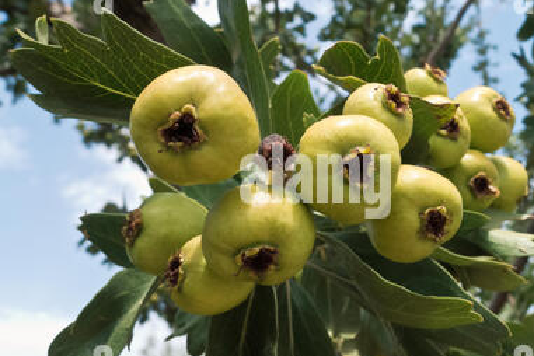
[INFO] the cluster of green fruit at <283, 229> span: 7.0 centimetres
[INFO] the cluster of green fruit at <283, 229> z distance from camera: 14.1 centimetres
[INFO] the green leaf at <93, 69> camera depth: 16.2 centimetres
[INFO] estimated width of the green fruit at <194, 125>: 2.2 centimetres
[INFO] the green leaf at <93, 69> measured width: 2.2 centimetres
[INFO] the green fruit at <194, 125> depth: 13.9 centimetres
